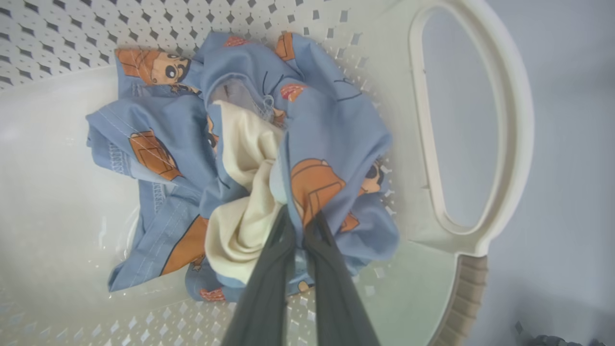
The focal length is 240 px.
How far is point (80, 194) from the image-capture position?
179mm

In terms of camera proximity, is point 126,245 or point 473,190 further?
point 473,190

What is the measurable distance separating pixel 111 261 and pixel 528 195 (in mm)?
536

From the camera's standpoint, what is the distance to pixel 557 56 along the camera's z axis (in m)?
0.401

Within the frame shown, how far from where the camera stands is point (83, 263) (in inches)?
7.04

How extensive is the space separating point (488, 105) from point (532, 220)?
19.9 centimetres

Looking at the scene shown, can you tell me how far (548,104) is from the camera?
1.270 feet

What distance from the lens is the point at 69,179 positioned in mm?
176

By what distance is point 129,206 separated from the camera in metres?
0.190

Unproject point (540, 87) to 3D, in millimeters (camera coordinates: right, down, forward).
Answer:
(390, -131, 380)

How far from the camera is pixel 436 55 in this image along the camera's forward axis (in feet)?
0.965

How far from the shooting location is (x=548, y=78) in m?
0.390

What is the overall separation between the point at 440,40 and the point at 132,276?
41.2 cm

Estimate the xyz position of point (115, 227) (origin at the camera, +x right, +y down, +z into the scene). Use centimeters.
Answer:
(-15.4, 4.9, 18.6)

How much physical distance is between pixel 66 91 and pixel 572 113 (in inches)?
27.81

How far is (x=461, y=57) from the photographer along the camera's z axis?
1.018 ft

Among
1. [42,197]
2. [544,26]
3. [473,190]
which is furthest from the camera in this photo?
[544,26]

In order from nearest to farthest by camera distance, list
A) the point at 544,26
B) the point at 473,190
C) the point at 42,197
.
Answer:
the point at 42,197
the point at 473,190
the point at 544,26

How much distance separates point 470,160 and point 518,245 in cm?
16.5

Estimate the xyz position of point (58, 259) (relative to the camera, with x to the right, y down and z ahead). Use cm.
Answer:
(-19.1, 7.2, 17.3)

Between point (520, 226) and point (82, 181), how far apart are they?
535 mm

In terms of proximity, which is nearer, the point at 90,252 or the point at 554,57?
the point at 90,252
